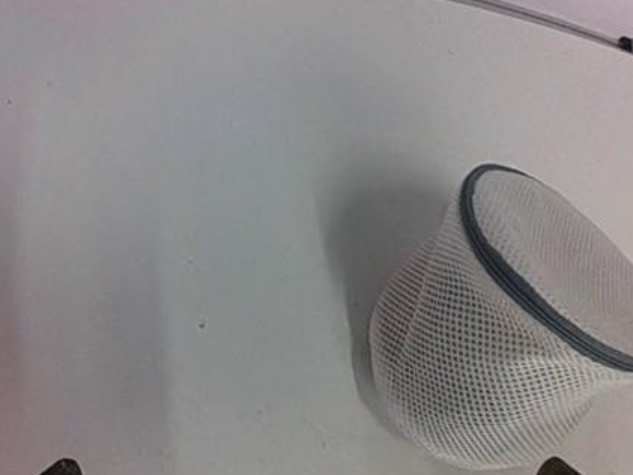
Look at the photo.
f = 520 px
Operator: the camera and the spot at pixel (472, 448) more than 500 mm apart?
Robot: No.
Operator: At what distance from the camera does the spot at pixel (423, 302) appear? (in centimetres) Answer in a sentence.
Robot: Seen from the camera, the spot at pixel (423, 302) lies at a depth of 28.4 cm.
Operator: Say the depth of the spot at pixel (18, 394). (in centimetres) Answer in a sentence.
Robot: Relative to the camera, the spot at pixel (18, 394) sits at a depth of 25.9 cm.
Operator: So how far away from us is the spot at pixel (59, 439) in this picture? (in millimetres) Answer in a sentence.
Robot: Measured from the camera, the spot at pixel (59, 439) is 257 mm away.
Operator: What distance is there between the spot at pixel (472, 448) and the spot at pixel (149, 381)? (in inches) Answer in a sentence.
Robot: As the crow flies, the spot at pixel (472, 448) to the spot at pixel (149, 381) is 7.8 in.
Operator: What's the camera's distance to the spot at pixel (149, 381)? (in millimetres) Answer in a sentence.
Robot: The depth of the spot at pixel (149, 381) is 290 mm.
